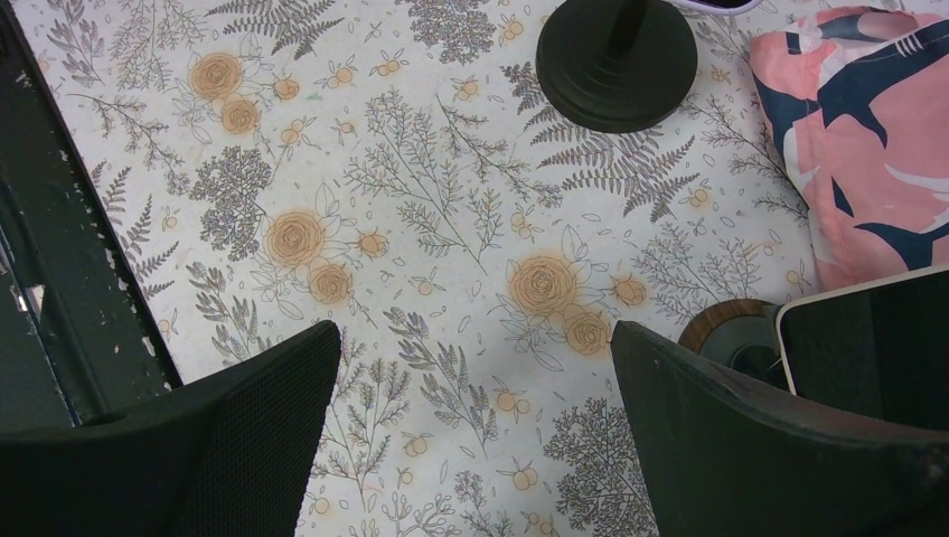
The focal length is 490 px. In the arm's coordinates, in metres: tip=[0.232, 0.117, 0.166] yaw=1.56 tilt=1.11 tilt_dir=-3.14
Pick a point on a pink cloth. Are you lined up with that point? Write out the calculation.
Pink cloth: pixel (852, 69)
Going straight down, the gripper lands at: (490, 361)
Gap right in the image ≈ 0.234 m
Gap up in the image ≈ 0.178 m
Image right, in the arm's axes = (cos(yaw), sin(yaw)) = (cos(1.56), sin(1.56)) = (0.011, 1.000)
Image up, in the arm's axes = (-sin(yaw), cos(yaw)) = (-1.000, 0.011)
Move = gap right × image right + gap up × image up = 0.234 × (0.011, 1.000) + 0.178 × (-1.000, 0.011) = (-0.175, 0.236) m
Goal = tip + move = (0.232, 0.117) + (-0.175, 0.236) = (0.057, 0.353) m
Length of the move = √((-0.175)² + 0.236²) = 0.294 m
Lined up (within 0.02 m)? 0.294 ≥ 0.02, so no
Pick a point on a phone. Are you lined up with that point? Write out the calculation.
Phone: pixel (861, 332)
Going straight down, the gripper lands at: (490, 361)
Gap right in the image ≈ 0.161 m
Gap up in the image ≈ 0.004 m
Image right, in the arm's axes = (cos(yaw), sin(yaw)) = (cos(1.56), sin(1.56)) = (0.011, 1.000)
Image up, in the arm's axes = (-sin(yaw), cos(yaw)) = (-1.000, 0.011)
Move = gap right × image right + gap up × image up = 0.161 × (0.011, 1.000) + 0.004 × (-1.000, 0.011) = (-0.002, 0.161) m
Goal = tip + move = (0.232, 0.117) + (-0.002, 0.161) = (0.230, 0.278) m
Length of the move = √((-0.002)² + 0.161²) = 0.161 m
Lined up (within 0.02 m)? 0.161 ≥ 0.02, so no
